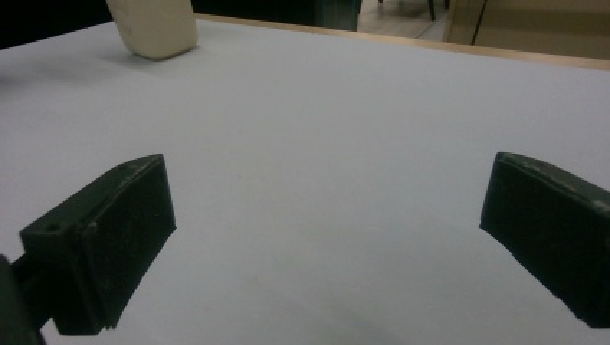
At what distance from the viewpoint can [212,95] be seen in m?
0.319

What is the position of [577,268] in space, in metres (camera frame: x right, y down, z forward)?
(0.057, 0.020, 0.065)

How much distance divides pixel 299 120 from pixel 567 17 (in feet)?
4.773

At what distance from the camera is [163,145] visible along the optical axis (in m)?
0.251

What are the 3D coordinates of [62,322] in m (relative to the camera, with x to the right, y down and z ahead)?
(-0.046, 0.029, 0.059)

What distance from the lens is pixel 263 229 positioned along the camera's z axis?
178 mm

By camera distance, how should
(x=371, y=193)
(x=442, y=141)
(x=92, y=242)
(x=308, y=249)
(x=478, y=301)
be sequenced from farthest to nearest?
(x=442, y=141) → (x=371, y=193) → (x=308, y=249) → (x=478, y=301) → (x=92, y=242)

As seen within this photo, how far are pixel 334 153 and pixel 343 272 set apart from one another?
10.0cm

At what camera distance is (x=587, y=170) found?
197 mm

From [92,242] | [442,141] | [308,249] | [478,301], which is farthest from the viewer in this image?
[442,141]

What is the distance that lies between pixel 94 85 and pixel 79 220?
37.4cm

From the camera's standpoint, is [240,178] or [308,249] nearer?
[308,249]

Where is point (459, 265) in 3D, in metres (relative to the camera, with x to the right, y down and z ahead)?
(0.075, 0.045, 0.151)

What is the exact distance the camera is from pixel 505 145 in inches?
8.78

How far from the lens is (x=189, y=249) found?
0.559ft

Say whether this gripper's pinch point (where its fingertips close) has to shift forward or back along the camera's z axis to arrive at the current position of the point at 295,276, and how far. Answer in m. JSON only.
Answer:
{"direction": "forward", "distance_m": 0.041}

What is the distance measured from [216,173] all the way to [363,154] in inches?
4.16

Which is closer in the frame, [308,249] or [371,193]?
[308,249]

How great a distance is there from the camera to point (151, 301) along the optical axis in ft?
0.486

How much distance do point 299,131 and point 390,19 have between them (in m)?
3.418

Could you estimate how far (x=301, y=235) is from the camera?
0.173 m

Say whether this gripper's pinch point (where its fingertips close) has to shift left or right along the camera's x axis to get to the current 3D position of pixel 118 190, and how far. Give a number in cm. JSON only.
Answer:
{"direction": "left", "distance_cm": 4.9}

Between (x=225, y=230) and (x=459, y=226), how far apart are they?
5.13 inches

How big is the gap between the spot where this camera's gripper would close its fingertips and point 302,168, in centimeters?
10.6

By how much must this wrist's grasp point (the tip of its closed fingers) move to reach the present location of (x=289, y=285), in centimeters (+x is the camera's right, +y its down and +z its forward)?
(-1.6, 4.8, 3.7)

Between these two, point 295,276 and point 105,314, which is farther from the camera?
point 295,276

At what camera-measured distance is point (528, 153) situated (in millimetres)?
214
